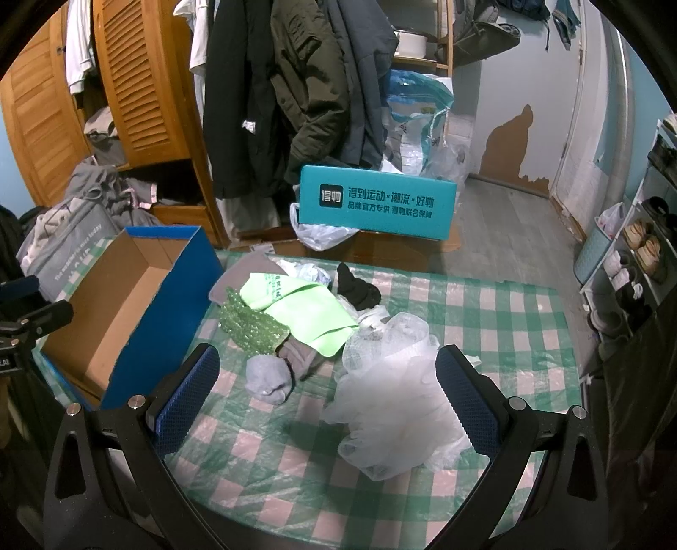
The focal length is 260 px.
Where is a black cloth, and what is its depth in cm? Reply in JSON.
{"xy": [360, 292], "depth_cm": 35.2}
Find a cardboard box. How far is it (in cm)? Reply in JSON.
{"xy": [339, 197], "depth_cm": 54.6}
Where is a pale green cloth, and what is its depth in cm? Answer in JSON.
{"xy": [304, 306], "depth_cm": 30.9}
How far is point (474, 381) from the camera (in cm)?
7.4
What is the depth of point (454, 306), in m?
0.365
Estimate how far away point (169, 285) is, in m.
0.291
